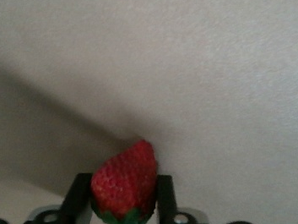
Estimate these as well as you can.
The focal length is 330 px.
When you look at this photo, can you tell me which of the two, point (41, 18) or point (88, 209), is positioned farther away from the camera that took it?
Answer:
point (88, 209)
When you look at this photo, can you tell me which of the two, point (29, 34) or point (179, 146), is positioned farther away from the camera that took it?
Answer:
point (179, 146)
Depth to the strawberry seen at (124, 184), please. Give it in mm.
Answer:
138 mm
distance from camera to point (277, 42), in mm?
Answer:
144 mm
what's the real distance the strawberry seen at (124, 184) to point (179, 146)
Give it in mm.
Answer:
34 mm
